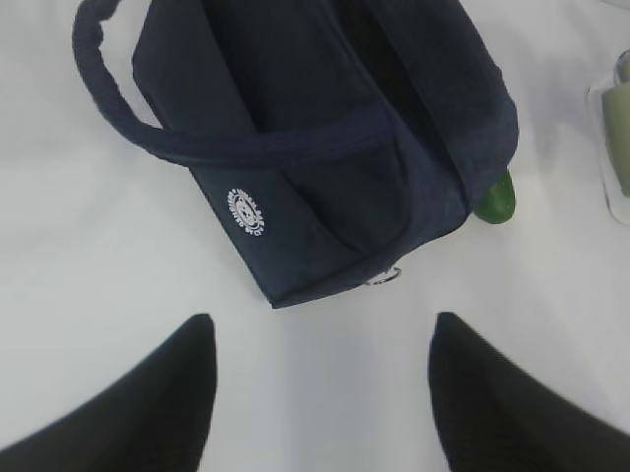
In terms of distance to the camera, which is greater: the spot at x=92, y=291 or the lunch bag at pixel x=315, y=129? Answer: The spot at x=92, y=291.
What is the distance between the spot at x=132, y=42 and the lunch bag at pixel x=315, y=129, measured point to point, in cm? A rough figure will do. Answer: Approximately 25 centimetres.
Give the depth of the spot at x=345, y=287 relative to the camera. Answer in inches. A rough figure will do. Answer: Approximately 12 inches.
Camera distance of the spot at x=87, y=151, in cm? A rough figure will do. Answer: Approximately 34 centimetres.
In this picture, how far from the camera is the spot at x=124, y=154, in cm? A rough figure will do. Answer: Approximately 34 centimetres.
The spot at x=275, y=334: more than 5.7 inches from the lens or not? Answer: Yes.
